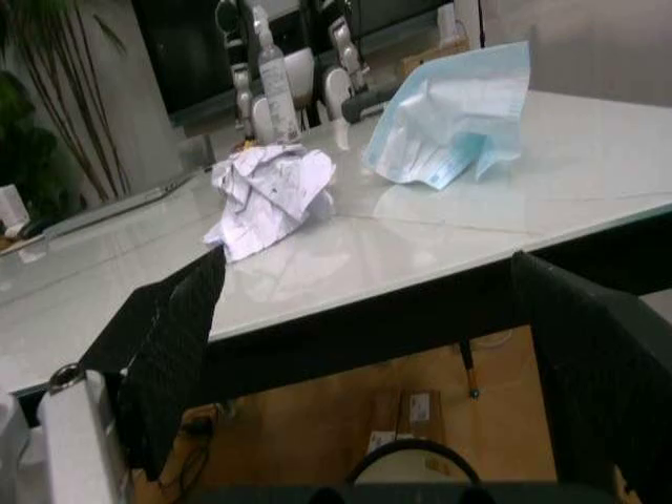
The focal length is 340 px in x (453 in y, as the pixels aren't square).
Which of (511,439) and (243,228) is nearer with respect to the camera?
(243,228)

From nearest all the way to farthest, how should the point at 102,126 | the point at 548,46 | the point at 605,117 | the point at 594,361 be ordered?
the point at 594,361, the point at 605,117, the point at 548,46, the point at 102,126

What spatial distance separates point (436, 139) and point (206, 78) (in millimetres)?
2308

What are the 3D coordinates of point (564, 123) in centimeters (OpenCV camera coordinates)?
(21.4, -8.9, 30.6)

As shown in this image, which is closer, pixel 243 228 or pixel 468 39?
pixel 243 228

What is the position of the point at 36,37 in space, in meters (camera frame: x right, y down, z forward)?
(-1.787, -0.984, 2.060)

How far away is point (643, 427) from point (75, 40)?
2.925 m

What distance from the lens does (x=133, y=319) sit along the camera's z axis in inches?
3.25

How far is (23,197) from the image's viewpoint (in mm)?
2267

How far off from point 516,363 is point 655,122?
1.072 meters

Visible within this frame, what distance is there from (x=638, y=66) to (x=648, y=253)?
1002 mm

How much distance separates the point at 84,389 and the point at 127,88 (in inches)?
113.89

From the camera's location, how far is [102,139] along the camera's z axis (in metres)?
2.458

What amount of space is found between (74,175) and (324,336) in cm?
317.7

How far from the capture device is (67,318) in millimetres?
314

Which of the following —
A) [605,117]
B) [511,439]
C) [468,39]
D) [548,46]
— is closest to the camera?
[605,117]

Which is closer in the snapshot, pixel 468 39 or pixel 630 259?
pixel 630 259

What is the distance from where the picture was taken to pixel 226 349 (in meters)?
0.214

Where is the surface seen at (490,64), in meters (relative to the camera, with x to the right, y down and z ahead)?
(0.116, -0.102, 0.242)

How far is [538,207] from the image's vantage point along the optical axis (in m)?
0.206

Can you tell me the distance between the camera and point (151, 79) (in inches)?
94.10

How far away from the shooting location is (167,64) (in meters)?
2.248

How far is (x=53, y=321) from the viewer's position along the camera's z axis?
0.320 metres
